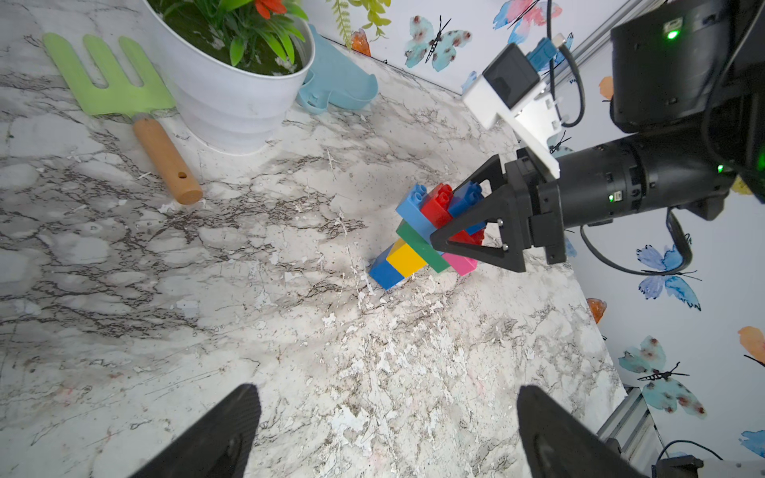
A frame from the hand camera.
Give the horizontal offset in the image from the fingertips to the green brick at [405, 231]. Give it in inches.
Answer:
Roughly 0.7 in right.
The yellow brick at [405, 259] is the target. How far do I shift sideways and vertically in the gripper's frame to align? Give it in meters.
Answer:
It's 0.020 m right and 0.053 m down in the gripper's frame.
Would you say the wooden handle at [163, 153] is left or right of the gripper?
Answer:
Left, no doubt.
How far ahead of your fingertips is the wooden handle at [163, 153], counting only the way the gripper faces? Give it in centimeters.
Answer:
Close to 18.7 cm.
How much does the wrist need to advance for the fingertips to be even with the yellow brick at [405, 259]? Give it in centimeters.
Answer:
About 18.1 cm along the axis.
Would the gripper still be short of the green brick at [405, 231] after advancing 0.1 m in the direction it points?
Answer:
yep
